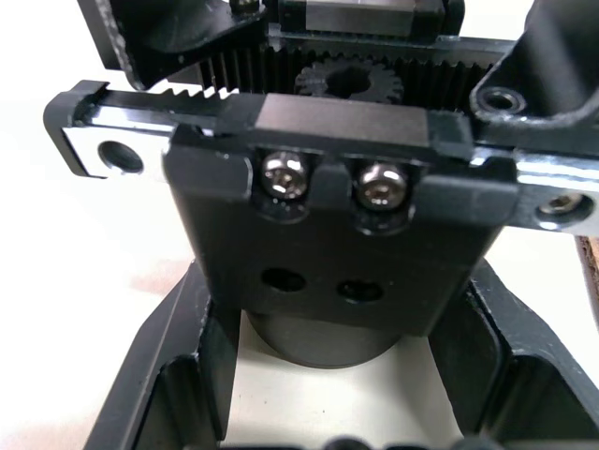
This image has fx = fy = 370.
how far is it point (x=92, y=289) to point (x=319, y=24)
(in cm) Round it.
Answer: 9 centimeters
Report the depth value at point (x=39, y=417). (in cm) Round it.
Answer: 8 centimeters
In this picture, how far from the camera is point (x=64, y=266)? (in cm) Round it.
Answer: 10 centimeters
